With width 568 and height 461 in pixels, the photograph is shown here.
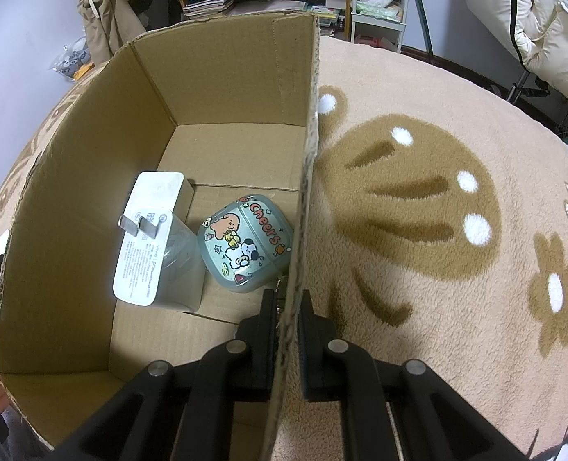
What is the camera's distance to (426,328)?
14.0cm

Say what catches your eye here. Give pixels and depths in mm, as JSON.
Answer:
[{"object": "charger", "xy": [148, 243], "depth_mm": 114}, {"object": "case", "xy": [246, 243], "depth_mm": 148}, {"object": "box", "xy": [220, 79], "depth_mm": 169}]

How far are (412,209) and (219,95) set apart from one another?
0.179m

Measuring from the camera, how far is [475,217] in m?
0.165

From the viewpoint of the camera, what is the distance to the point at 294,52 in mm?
140

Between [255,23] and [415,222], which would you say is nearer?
[255,23]

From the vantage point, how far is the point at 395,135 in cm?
20.4

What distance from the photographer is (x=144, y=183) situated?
0.175 meters

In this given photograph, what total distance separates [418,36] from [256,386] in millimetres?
1378

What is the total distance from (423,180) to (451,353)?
13.5 cm

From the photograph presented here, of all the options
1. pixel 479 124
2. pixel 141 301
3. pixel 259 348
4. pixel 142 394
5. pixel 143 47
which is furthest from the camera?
pixel 479 124

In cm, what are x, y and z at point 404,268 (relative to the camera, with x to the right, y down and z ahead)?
(8.2, 2.6, 15.7)

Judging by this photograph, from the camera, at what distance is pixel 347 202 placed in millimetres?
180

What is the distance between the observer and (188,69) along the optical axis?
0.159m

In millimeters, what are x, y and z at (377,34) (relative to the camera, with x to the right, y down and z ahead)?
(406, -858, 803)

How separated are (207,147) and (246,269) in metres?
0.125

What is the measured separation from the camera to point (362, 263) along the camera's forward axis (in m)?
0.162

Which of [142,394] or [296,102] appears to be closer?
[142,394]
